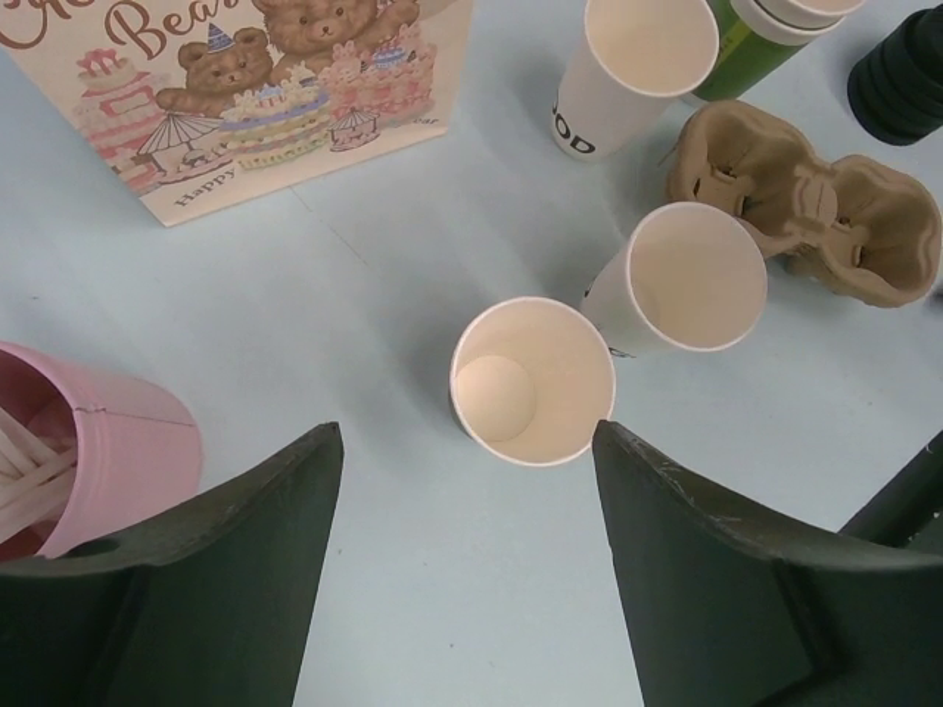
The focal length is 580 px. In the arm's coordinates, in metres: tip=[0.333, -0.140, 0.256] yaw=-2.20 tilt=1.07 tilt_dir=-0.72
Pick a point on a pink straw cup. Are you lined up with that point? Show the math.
Pink straw cup: at (139, 467)
Going straight down, the gripper lands at: (417, 450)
Error right in the image ≈ -0.135 m
Error up in the image ≈ -0.010 m
Image right, in the arm's axes = (cos(yaw), sin(yaw)) = (cos(-2.20), sin(-2.20)) = (-0.589, -0.808)
Image up, in the arm's axes = (-sin(yaw), cos(yaw)) = (0.808, -0.589)
Move = error right × image right + error up × image up = -0.135 × (-0.589, -0.808) + (-0.010) × (0.808, -0.589) = (0.071, 0.115) m
New position = tip + move = (0.333, -0.140) + (0.071, 0.115) = (0.404, -0.025) m
Length of the move = √(0.071² + 0.115²) = 0.135 m
Lined up (within 0.02 m)? 0.135 ≥ 0.02, so no
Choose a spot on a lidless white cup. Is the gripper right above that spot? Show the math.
Lidless white cup: at (646, 52)
Going straight down, the gripper lands at: (417, 450)
Error right in the image ≈ 0.152 m
Error up in the image ≈ 0.270 m
Image right, in the arm's axes = (cos(yaw), sin(yaw)) = (cos(-2.20), sin(-2.20)) = (-0.589, -0.808)
Image up, in the arm's axes = (-sin(yaw), cos(yaw)) = (0.808, -0.589)
Move = error right × image right + error up × image up = 0.152 × (-0.589, -0.808) + 0.270 × (0.808, -0.589) = (0.129, -0.282) m
New position = tip + move = (0.333, -0.140) + (0.129, -0.282) = (0.462, -0.422) m
Length of the move = √(0.129² + (-0.282)²) = 0.310 m
Lined up (within 0.02 m)? 0.310 ≥ 0.02, so no
